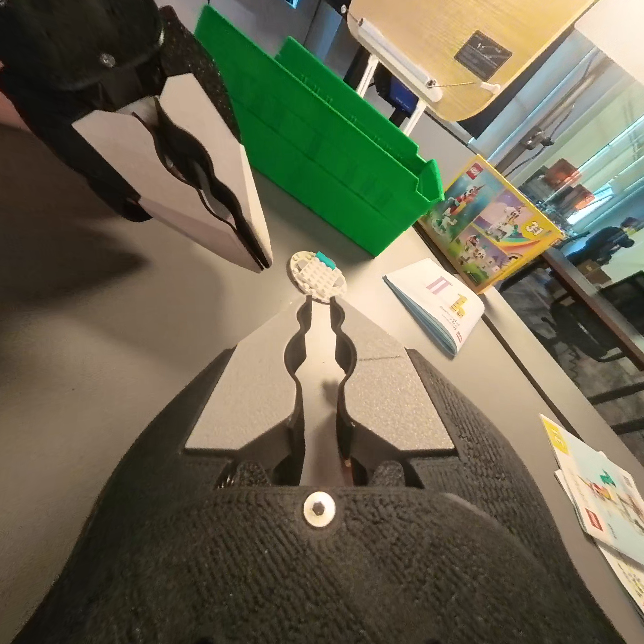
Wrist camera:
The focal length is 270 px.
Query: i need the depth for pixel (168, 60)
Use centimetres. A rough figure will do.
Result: About 13 centimetres from the camera.
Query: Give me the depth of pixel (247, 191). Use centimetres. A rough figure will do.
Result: 14 centimetres.
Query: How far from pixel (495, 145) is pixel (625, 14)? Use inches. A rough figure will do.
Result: Just about 189 inches.
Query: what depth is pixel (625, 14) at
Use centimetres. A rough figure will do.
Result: Somewhere near 46 centimetres.
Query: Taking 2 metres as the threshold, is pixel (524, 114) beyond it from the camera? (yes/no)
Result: Yes.
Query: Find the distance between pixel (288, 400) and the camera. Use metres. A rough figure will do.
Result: It's roughly 0.08 metres from the lens.
